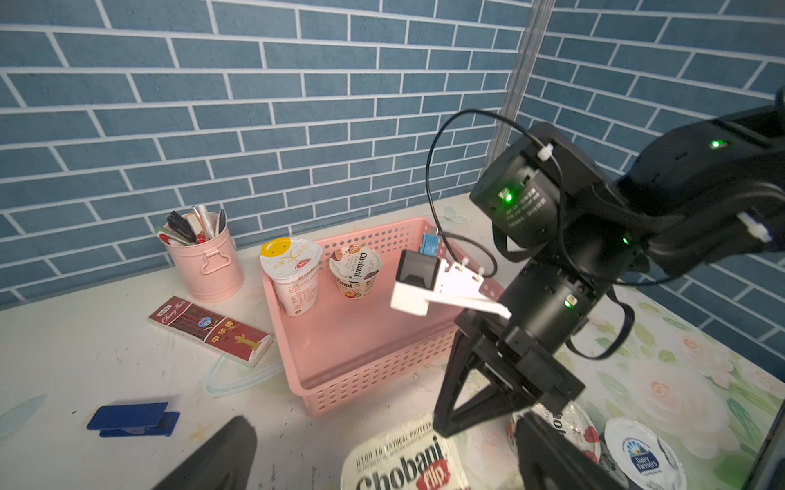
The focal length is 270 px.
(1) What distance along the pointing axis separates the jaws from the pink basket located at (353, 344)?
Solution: 0.271 meters
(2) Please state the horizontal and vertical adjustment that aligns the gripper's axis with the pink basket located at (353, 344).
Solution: 0.048 meters to the left; 0.217 meters down
